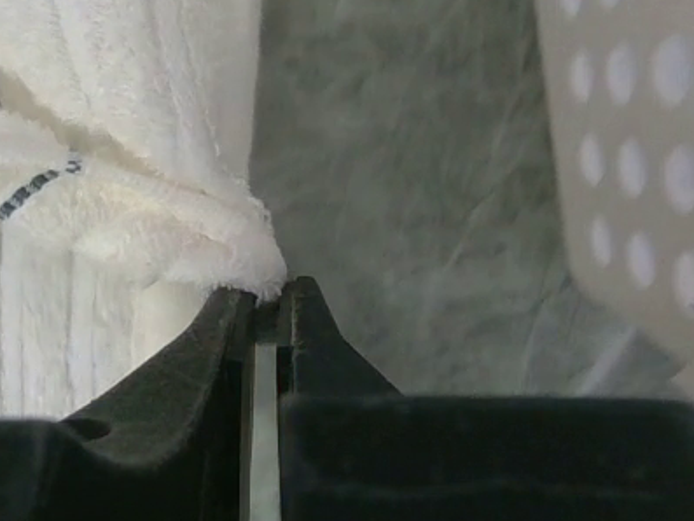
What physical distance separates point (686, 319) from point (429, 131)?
0.063 m

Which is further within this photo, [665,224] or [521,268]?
[521,268]

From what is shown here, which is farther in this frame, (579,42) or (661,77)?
(579,42)

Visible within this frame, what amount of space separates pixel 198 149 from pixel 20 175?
34mm

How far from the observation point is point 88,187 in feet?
0.454

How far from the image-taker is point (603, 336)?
168 millimetres

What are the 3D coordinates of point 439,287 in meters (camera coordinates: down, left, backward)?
(0.005, -0.019, -0.161)

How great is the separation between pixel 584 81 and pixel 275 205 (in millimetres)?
63

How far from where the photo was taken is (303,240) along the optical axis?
0.155m

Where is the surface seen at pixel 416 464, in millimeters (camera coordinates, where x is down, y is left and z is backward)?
(9, -3, -34)

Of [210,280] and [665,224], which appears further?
[210,280]

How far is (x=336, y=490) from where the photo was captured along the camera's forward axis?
3.3cm

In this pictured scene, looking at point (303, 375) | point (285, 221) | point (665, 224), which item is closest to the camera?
point (303, 375)

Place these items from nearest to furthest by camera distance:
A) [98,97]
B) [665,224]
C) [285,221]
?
[665,224] < [98,97] < [285,221]

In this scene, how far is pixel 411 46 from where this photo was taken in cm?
15.0

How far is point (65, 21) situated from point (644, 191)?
10.2 centimetres

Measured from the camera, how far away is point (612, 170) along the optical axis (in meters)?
0.127

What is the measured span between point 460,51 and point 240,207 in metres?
0.055

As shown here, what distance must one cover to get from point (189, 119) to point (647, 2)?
0.078m

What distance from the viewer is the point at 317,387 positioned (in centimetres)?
8.8

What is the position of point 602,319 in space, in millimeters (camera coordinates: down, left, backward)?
(12, -54, -167)

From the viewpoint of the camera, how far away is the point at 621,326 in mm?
168

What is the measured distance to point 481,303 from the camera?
6.41 inches
